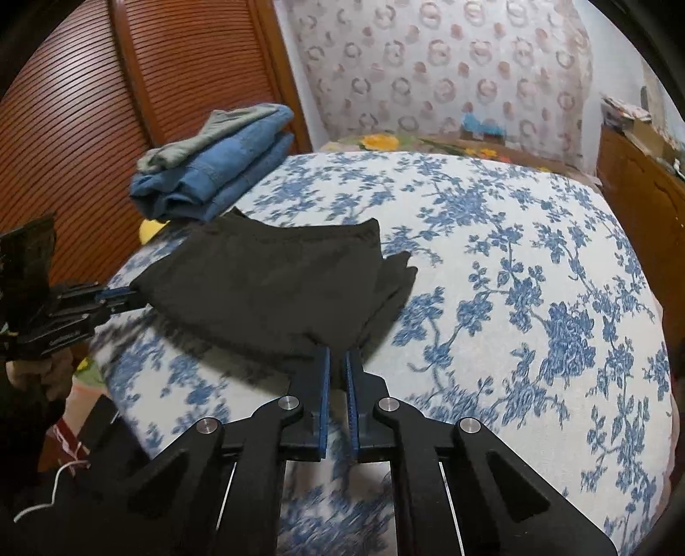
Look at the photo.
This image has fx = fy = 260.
Operator: Which is further into the scene, the point at <485, 186> or the bed at pixel <534, 256>?
Robot: The point at <485, 186>
Operator: Between the point at <220, 325> and the bed at pixel <534, 256>, what's the distance?
Robot: 24.5 cm
Operator: From the camera, how far is the point at <286, 66>?
Robot: 154.9 cm
Operator: What is the distance between the camera and the point at <152, 242>?
Robot: 35.2 cm
Operator: Now determine: the point at <448, 203> or the point at <479, 328>, which is farther from the camera?
Robot: The point at <448, 203>
Operator: From this vantage point, how far off is the point at <220, 325>?
Robot: 15.6 cm
Operator: What's the distance to the point at <255, 78> from the camera position?
Robot: 90.6 cm
